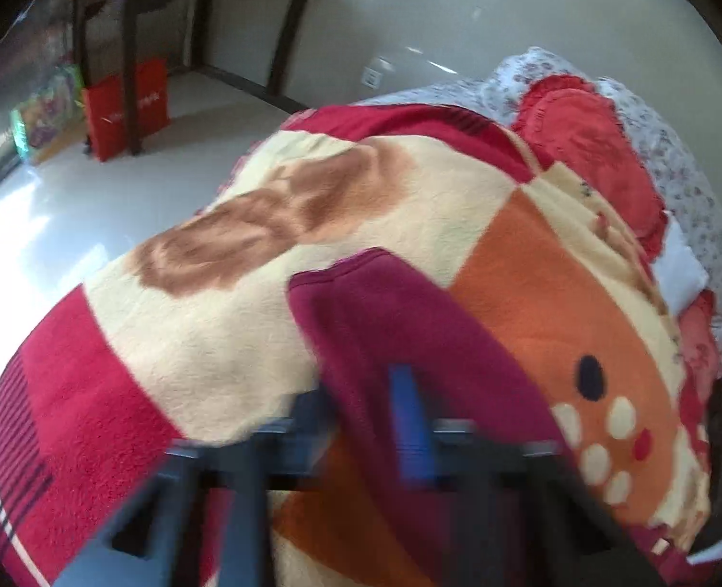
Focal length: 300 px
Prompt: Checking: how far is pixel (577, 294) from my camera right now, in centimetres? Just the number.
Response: 14.3

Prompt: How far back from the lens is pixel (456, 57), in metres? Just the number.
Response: 0.754

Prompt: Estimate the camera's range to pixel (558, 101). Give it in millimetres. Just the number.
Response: 427

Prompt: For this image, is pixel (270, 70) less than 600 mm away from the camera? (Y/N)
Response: N

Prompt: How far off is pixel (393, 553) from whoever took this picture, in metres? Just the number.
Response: 0.071

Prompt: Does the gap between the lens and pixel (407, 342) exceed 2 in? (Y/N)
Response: Y

